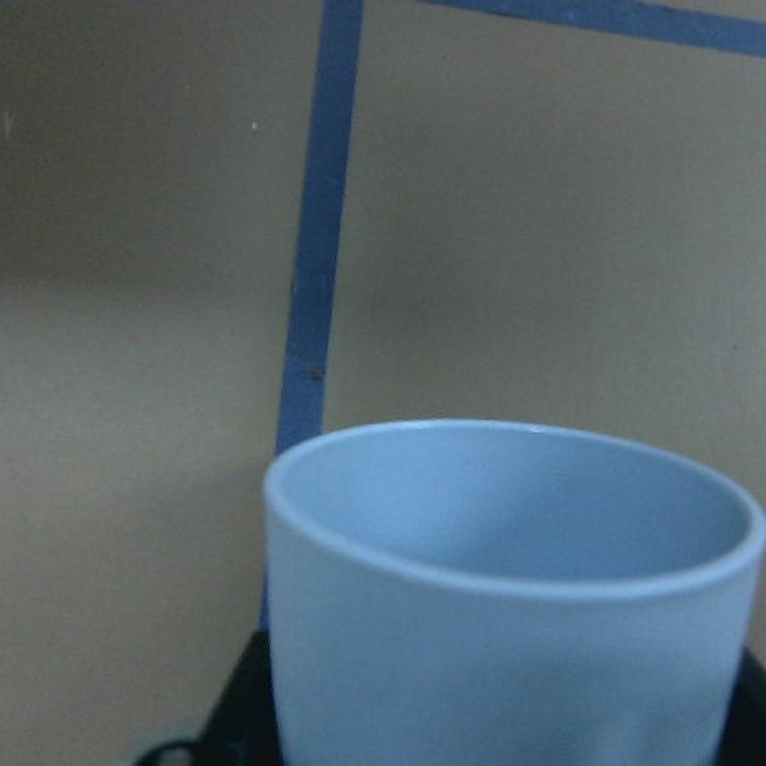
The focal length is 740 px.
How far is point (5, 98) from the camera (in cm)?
17.9
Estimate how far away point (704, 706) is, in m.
0.114
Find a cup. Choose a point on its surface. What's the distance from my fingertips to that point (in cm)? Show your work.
Where the fingertips would meet: at (486, 652), depth ≈ 16.0 cm
Cup: at (508, 607), depth ≈ 11.0 cm
Ahead = object depth − fingertip depth = 11.0 − 16.0 = -5.0 cm
Right of the fingertips ≈ -0.1 cm
Down from the fingertips ≈ -2.5 cm
Total distance = √(ahead² + right² + down²) = √((-5.0)² + (-0.1)² + (-2.5)²) = 5.6 cm
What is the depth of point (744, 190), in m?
0.200
